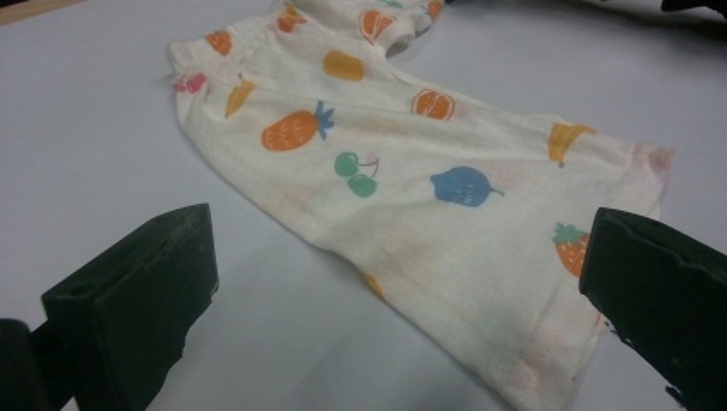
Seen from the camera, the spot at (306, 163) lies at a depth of 19.3 centimetres.
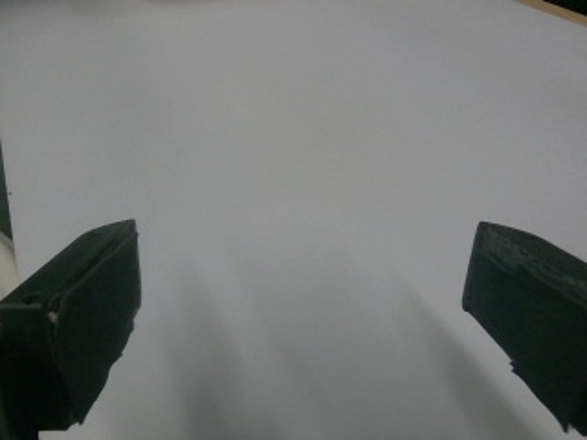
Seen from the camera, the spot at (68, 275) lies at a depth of 6.6 centimetres.
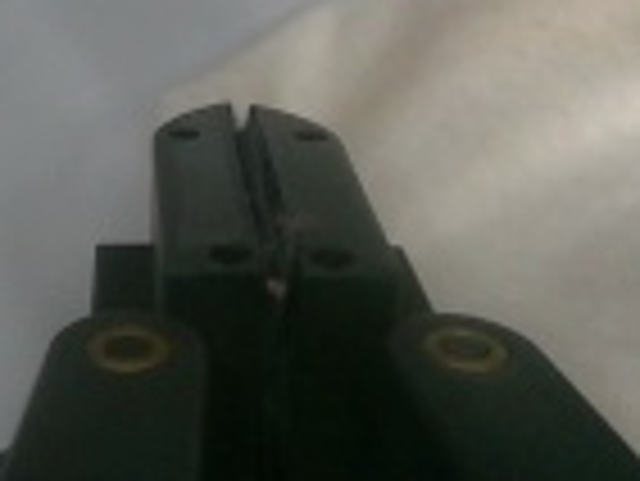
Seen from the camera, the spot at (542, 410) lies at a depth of 6.9 centimetres.
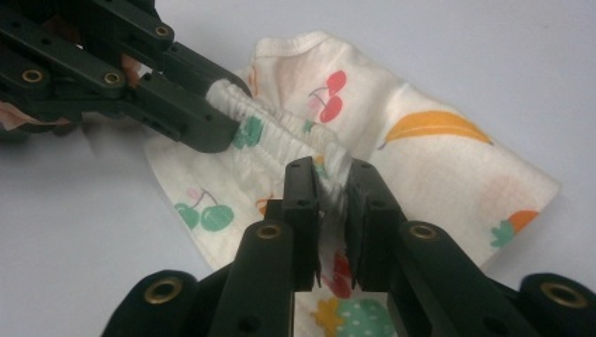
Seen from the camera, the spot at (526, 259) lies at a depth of 12.1 centimetres.
